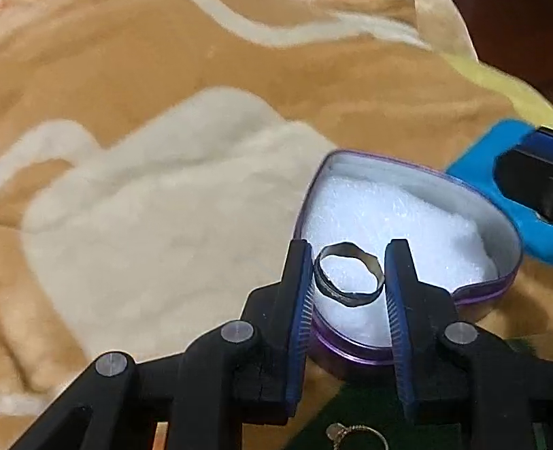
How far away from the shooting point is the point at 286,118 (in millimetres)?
235

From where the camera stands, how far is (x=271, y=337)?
86 millimetres

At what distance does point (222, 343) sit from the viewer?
0.082m

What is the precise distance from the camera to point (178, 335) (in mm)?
169

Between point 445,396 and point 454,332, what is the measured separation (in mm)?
15

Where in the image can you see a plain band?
(349, 273)

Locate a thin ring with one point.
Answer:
(361, 448)

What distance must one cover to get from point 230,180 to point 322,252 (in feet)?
0.232

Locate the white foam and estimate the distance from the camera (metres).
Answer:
[405, 220], 0.180 metres

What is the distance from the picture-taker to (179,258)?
189 millimetres

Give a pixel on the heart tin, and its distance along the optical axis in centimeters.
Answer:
(507, 248), 15.9 centimeters

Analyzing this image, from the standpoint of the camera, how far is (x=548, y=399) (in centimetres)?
6.1

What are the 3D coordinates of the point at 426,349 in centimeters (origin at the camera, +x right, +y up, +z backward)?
(2.9, -2.6, -7.8)

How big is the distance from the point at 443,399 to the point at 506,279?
105mm

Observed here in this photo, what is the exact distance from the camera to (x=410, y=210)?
183 millimetres

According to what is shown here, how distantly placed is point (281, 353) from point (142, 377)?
2.9cm

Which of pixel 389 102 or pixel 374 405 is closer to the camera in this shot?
pixel 374 405

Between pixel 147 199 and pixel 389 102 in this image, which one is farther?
pixel 389 102

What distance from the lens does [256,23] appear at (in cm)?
26.0

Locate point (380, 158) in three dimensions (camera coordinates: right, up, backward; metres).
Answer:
(0.048, 0.030, -0.189)
